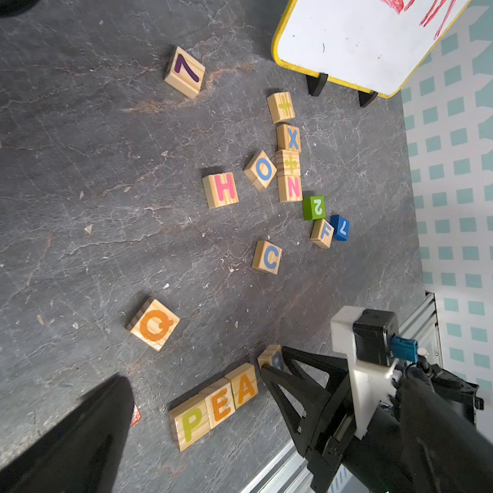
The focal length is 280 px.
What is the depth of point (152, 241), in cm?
24.4
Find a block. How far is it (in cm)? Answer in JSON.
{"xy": [187, 70], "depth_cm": 25.9}
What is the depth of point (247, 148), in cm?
32.0
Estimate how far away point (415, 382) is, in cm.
9.1
